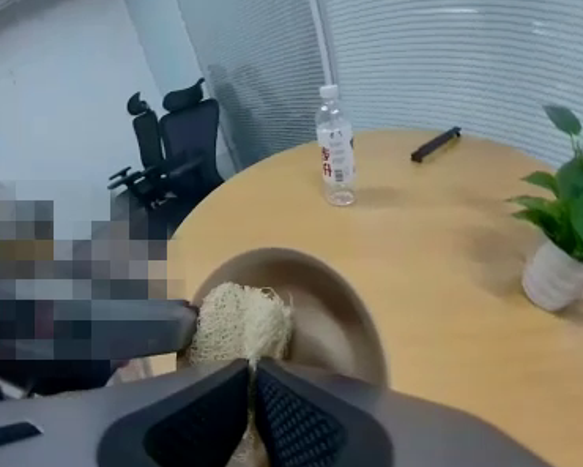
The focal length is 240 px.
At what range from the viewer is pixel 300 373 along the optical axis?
0.091 m

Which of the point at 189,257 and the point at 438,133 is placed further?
the point at 438,133

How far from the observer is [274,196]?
0.588 metres

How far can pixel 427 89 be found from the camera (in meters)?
0.706

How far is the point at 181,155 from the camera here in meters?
1.432

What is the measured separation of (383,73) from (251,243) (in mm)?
814

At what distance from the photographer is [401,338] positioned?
25.7cm

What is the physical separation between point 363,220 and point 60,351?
0.447 metres

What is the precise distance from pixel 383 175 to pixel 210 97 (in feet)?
5.632

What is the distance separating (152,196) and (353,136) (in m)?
1.452

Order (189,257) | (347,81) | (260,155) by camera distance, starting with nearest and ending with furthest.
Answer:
1. (189,257)
2. (347,81)
3. (260,155)

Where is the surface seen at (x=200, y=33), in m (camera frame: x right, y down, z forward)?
(-0.586, -1.415, 1.315)

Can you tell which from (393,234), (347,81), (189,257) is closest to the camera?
(393,234)

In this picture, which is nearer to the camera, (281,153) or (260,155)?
(281,153)

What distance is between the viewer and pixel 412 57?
0.678 metres

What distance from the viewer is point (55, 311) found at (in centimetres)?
6.9

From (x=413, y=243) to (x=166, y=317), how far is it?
371 mm

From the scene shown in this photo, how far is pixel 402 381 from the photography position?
0.219 meters

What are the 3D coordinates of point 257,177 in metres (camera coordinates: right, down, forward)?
(-0.101, -0.172, 0.712)

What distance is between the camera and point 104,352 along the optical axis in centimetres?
8.3

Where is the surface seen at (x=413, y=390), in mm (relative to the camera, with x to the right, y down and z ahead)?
(130, 158, 209)

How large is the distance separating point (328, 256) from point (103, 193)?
2821 mm

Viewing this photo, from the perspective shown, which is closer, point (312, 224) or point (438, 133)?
point (312, 224)
